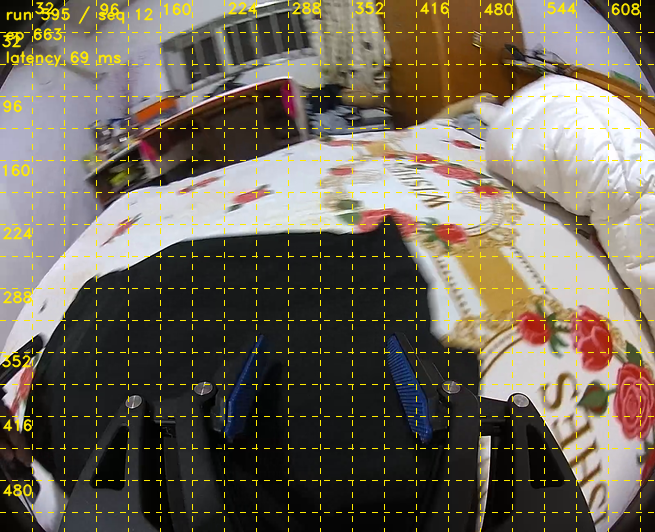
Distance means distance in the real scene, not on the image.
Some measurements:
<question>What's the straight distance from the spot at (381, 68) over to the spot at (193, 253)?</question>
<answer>They're about 65.6 in apart.</answer>
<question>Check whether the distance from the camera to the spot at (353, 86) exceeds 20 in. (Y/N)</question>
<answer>Y.</answer>
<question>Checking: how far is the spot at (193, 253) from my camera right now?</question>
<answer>About 8.3 in from the camera.</answer>
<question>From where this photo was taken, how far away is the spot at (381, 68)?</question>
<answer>Looks like 45.9 in.</answer>
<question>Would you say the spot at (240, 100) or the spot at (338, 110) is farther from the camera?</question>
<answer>The spot at (338, 110) is further away.</answer>
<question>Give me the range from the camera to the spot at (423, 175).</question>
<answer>Estimated at 20.1 in.</answer>
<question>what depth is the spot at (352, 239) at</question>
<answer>The depth is 8.5 in.</answer>
